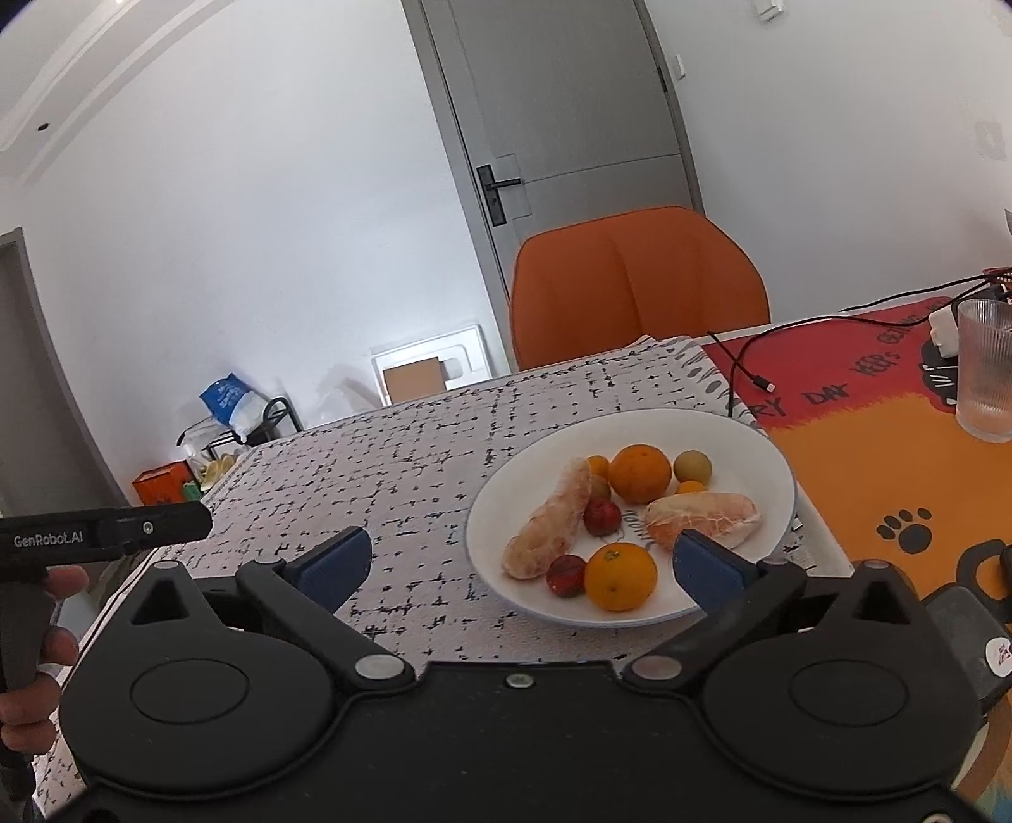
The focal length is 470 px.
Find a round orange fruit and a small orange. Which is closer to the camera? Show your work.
Round orange fruit: pixel (641, 470), depth ~ 30.2 cm
Small orange: pixel (620, 575), depth ~ 22.6 cm
Depths: 22.6 < 30.2
Closer: small orange
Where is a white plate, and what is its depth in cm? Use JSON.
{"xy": [750, 467], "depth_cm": 27.9}
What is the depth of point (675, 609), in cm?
19.5
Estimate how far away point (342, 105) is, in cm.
143.3
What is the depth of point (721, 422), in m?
0.316
